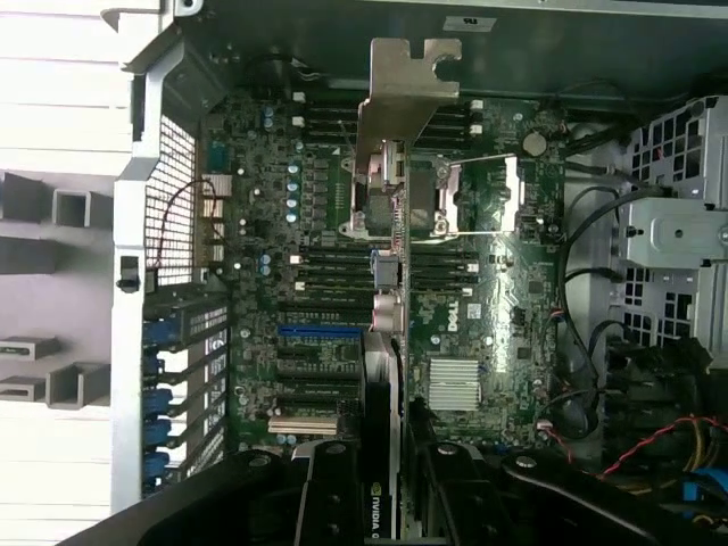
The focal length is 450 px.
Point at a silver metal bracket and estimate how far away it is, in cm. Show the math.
Position in the image: (673, 233)
Endpoints: (677, 199), (677, 267)
Size in the image = 267 - 199 = 68 px
Physical size ≈ 4.7 cm
Distance = focal length · physical size / size in the image = 450 · 4.7 / 68 = 31.1 cm
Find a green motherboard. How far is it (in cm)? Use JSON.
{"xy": [484, 289], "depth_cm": 38.6}
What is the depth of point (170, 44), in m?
0.244
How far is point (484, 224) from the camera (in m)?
0.384
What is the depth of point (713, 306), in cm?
31.1
